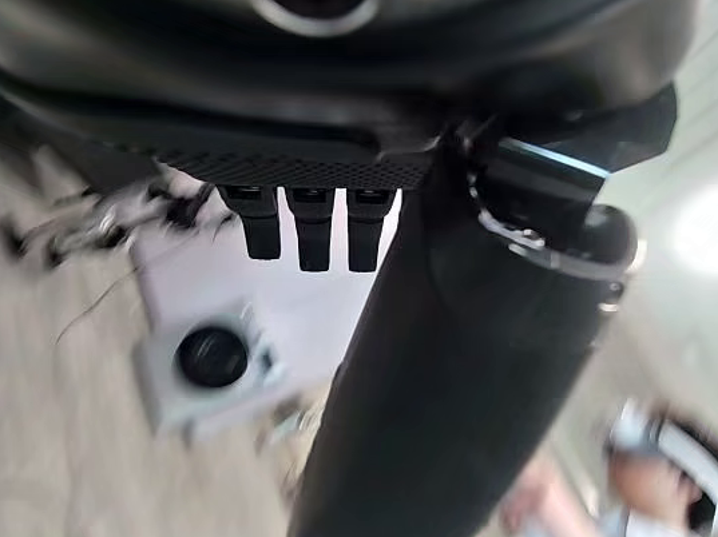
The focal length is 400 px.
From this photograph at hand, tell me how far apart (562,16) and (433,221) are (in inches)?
1.03

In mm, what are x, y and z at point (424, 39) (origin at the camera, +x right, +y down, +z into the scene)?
(7, -25, 44)

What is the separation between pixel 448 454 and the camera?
6.2cm

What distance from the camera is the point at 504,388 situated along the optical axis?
57mm

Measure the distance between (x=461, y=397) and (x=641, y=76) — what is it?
4.6 centimetres

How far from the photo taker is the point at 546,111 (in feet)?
0.171

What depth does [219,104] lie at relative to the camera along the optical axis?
5.2cm

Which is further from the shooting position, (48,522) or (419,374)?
(48,522)

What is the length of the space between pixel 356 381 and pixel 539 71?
50 millimetres

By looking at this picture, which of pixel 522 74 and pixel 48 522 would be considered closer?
pixel 522 74

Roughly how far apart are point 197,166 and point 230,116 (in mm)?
28

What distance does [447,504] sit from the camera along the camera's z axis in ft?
0.214

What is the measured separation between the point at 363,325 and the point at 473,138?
1.32 inches

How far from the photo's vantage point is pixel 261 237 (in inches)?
6.85

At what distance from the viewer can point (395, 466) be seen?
64 millimetres

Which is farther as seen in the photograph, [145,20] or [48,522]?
[48,522]

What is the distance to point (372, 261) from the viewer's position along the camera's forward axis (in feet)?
0.642

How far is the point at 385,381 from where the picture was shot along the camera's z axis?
2.40 inches

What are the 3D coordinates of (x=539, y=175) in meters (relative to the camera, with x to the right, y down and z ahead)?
(0.023, -0.012, 0.052)

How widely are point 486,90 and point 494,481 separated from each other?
0.057 metres

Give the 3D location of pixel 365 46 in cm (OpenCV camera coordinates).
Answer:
(0.1, -2.5, 4.5)
